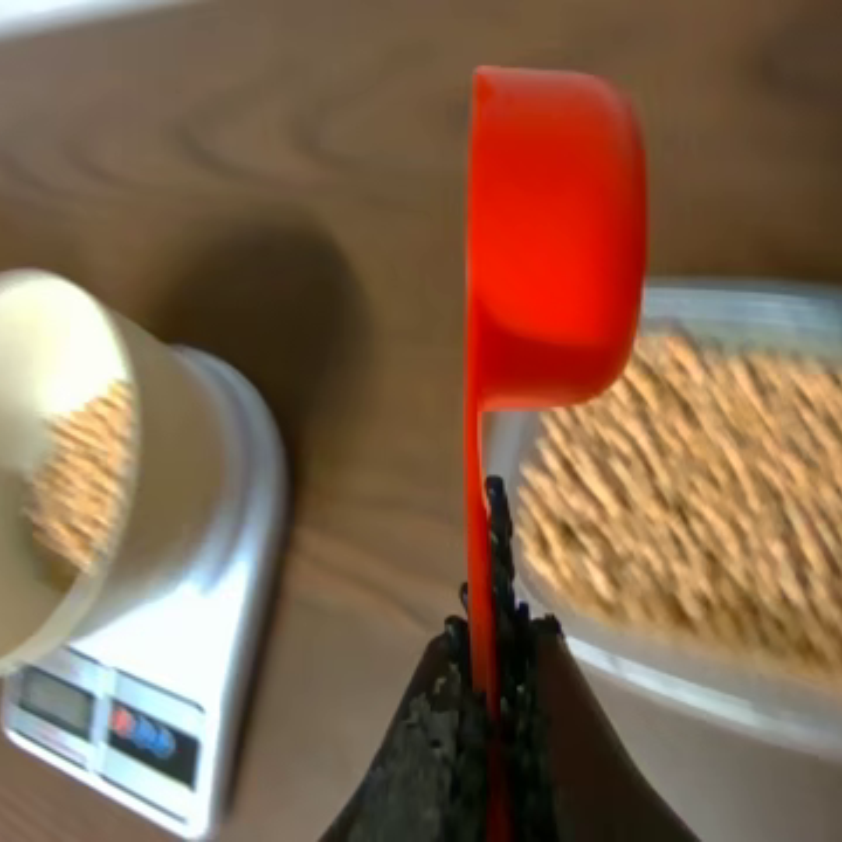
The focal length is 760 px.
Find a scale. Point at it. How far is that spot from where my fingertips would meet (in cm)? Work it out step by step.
Where the fingertips would meet: at (473, 695), depth ≈ 9.5 cm
Scale: at (125, 705), depth ≈ 37.1 cm
Ahead = object depth - fingertip depth = 37.1 - 9.5 = 27.6 cm
Right of the fingertips ≈ -17.2 cm
Down from the fingertips ≈ 10.7 cm
Distance = √(ahead² + right² + down²) = √(27.6² + (-17.2)² + 10.7²) = 34.2 cm
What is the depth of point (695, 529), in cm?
22.7
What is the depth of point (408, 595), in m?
0.334
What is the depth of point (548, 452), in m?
0.247
